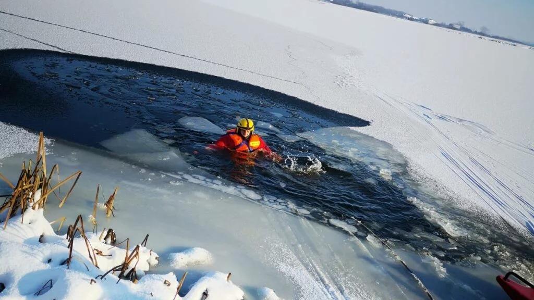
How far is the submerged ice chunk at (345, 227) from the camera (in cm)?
372.9
